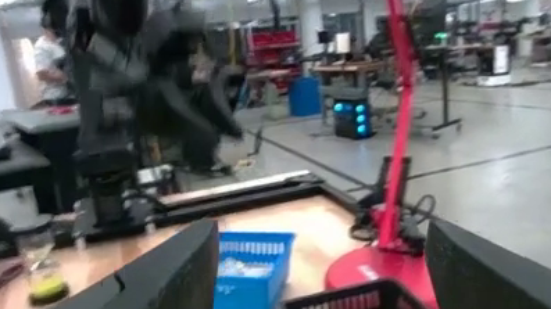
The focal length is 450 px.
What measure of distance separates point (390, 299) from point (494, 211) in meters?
2.88

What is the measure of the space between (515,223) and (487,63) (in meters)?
3.47

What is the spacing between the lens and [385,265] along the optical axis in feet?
1.63

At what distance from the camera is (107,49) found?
0.47 m

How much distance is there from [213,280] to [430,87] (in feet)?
21.50

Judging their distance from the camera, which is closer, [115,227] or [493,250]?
[493,250]

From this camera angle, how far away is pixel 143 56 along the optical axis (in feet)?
1.48

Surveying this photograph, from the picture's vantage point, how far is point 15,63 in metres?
4.43

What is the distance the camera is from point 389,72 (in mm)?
5645

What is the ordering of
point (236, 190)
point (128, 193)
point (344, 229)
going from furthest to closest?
point (236, 190)
point (128, 193)
point (344, 229)

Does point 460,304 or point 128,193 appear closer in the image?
point 460,304

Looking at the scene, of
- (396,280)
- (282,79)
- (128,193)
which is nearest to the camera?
(396,280)

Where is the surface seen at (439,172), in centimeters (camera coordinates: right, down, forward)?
(140.8, 15.6, 384.7)

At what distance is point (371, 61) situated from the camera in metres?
5.24

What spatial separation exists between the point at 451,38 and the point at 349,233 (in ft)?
17.49

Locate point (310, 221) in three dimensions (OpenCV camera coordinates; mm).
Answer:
(56, 106, 717)

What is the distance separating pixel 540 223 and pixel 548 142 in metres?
2.02

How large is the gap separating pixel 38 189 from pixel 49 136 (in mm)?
153

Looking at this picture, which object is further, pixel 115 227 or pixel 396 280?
pixel 115 227

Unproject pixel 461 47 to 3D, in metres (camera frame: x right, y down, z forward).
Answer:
(2.183, -1.251, 5.266)

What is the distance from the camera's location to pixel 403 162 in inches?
20.19

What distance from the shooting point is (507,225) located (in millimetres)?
2716

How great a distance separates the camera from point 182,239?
0.303ft
